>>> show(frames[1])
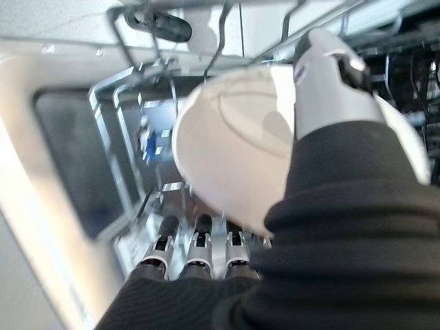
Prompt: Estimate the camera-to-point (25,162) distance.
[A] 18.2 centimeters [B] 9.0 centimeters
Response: [A]

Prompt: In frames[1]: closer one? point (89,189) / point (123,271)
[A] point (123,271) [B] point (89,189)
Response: [B]

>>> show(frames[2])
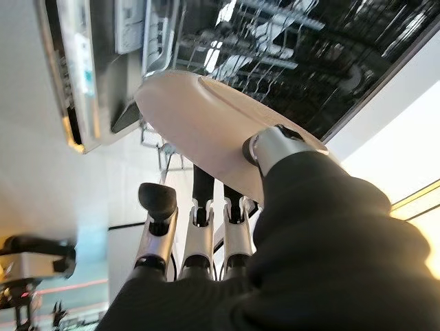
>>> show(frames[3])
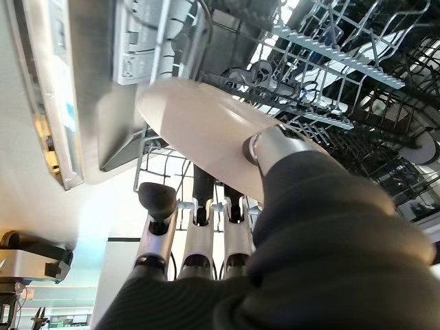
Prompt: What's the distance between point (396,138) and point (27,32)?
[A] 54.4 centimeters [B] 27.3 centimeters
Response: [A]

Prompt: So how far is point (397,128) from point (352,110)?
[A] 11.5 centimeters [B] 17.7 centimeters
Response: [A]

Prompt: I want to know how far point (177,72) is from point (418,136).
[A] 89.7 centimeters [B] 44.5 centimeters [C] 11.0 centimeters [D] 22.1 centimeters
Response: [B]

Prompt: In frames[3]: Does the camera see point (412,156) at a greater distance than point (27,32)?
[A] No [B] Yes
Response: [B]

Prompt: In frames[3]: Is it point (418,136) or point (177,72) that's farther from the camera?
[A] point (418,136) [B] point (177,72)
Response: [A]

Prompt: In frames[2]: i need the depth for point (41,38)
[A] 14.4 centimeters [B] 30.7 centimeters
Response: [B]

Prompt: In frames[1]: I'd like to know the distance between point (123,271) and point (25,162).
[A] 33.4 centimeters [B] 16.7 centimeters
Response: [B]

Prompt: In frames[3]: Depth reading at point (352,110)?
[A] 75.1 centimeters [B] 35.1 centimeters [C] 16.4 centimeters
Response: [B]

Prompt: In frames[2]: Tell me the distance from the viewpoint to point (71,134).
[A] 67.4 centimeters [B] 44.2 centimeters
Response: [B]

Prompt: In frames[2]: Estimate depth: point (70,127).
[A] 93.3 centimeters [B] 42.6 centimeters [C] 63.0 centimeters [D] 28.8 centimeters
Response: [B]

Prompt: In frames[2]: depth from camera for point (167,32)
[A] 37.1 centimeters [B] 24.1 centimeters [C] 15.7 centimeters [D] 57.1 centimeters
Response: [A]

